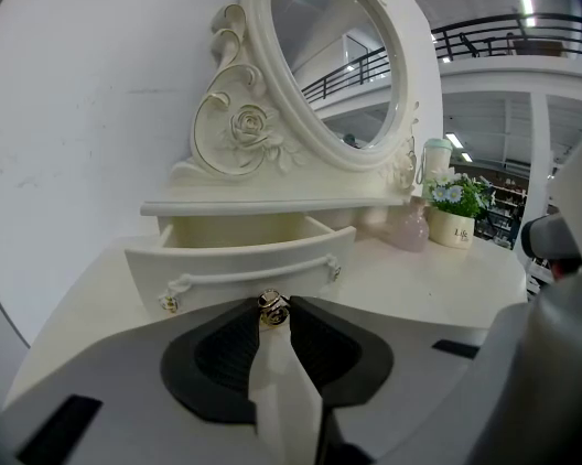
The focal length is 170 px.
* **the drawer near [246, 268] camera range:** 10 cm.
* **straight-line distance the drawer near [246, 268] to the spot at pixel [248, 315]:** 3 cm.
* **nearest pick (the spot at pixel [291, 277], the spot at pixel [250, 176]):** The spot at pixel [291, 277].
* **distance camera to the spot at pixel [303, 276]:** 12 cm.
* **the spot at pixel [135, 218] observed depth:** 21 cm.
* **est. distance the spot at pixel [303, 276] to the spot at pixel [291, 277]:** 1 cm.
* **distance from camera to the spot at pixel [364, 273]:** 22 cm.
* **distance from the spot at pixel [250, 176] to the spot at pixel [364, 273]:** 22 cm.
